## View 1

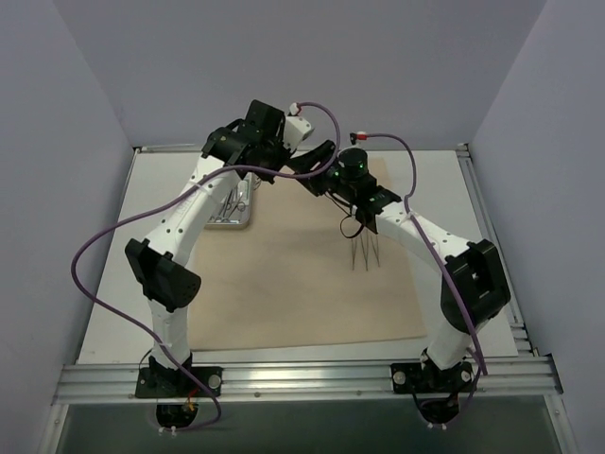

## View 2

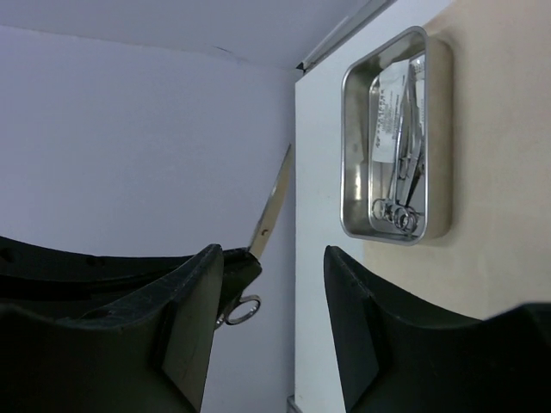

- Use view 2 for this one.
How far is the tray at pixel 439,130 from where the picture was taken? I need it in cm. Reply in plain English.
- Roughly 35.3 cm from the viewpoint.
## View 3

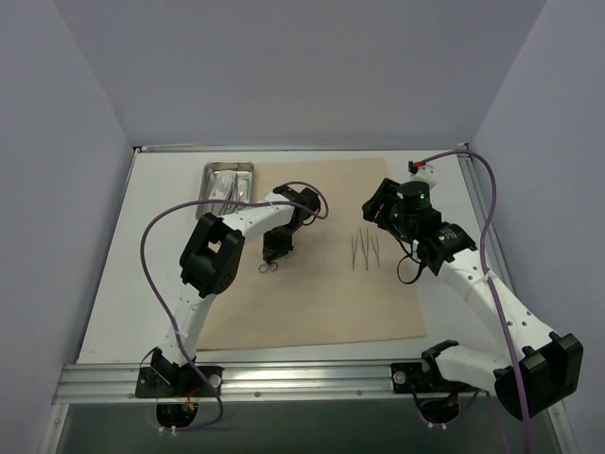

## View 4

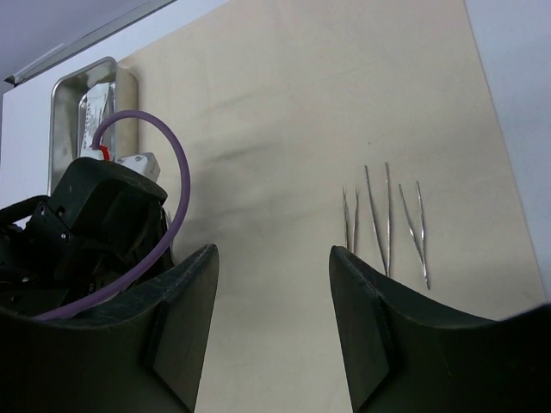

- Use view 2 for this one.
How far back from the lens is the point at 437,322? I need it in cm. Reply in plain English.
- About 6.4 cm from the camera.
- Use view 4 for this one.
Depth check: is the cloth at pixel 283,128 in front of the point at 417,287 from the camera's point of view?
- no
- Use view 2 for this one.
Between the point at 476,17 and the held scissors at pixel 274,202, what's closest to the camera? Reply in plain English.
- Should be the held scissors at pixel 274,202.
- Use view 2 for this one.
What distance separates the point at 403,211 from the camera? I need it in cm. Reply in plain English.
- 42.8 cm.
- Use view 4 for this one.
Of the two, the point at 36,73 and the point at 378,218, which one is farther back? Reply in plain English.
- The more distant is the point at 36,73.
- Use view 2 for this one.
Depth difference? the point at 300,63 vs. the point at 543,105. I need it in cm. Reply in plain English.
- 47.1 cm behind.
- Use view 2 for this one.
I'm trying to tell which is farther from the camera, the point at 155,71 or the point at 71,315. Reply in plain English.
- The more distant is the point at 155,71.
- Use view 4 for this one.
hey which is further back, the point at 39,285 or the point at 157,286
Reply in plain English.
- The point at 39,285 is deeper.
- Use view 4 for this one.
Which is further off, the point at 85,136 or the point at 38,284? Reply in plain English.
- the point at 85,136
